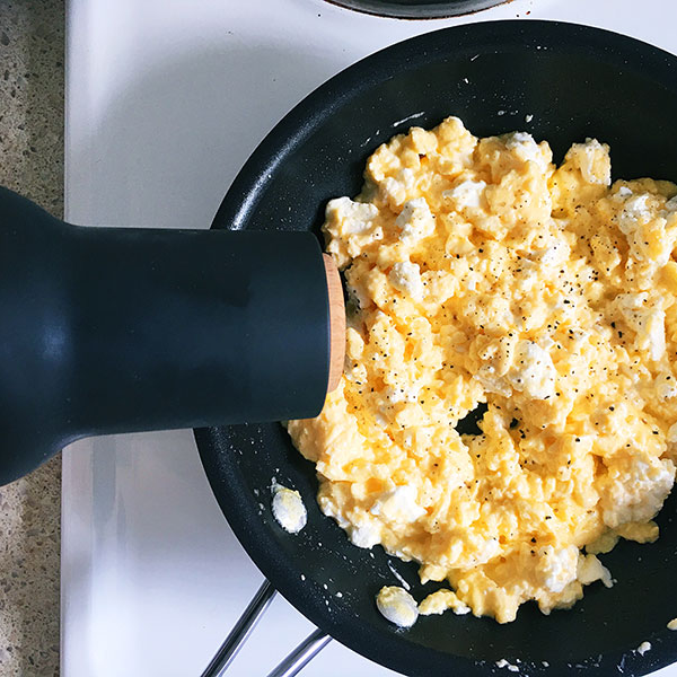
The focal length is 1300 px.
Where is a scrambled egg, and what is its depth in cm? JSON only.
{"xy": [538, 358], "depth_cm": 51.3}
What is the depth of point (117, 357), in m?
0.394
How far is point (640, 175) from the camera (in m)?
0.544
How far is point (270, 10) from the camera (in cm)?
54.1
